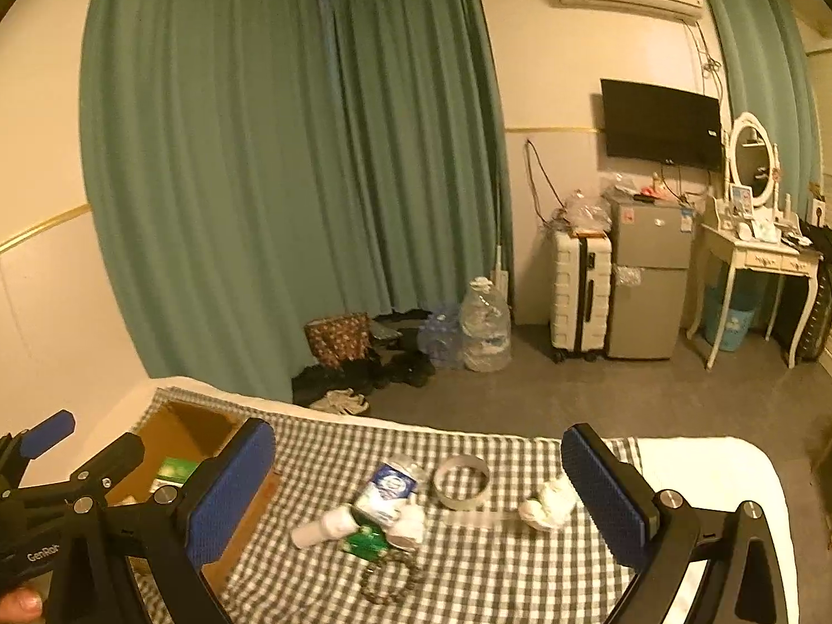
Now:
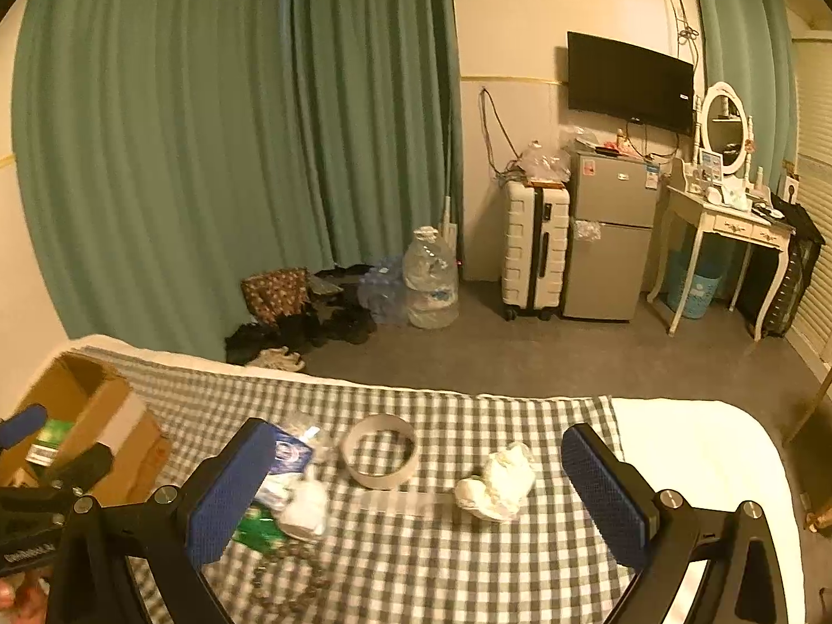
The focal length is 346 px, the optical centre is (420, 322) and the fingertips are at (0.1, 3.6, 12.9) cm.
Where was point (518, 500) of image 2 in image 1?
[564, 516]
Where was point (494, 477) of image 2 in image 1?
[547, 498]
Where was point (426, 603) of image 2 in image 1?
[496, 591]
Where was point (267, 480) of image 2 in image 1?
[379, 503]
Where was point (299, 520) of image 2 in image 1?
[406, 532]
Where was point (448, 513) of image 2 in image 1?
[512, 526]
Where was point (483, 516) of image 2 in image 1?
[538, 526]
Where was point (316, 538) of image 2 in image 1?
[415, 547]
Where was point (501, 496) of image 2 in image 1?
[552, 511]
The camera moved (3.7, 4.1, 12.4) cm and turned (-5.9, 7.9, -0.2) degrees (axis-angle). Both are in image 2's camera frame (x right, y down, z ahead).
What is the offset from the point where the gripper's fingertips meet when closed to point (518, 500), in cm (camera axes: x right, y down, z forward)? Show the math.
In image 1: (564, 516)
Lens distortion: too large to triangulate
Depth ≈ 26.9 cm
Right of the camera ≈ 8.7 cm
Down from the camera ≈ 15.8 cm
Offset = (right, down, depth) - fingertips = (8.7, 15.8, 26.9) - (0.1, 3.6, 12.9) = (8.6, 12.2, 14.0) cm
Between the fingers? no
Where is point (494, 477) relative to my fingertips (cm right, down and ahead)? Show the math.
In image 1: (547, 498)
Lens distortion: too large to triangulate
Depth ≈ 27.6 cm
Right of the camera ≈ 6.4 cm
Down from the camera ≈ 13.5 cm
Offset = (right, down, depth) - fingertips = (6.4, 13.5, 27.6) - (0.1, 3.6, 12.9) = (6.3, 9.9, 14.7) cm
Between the fingers? no
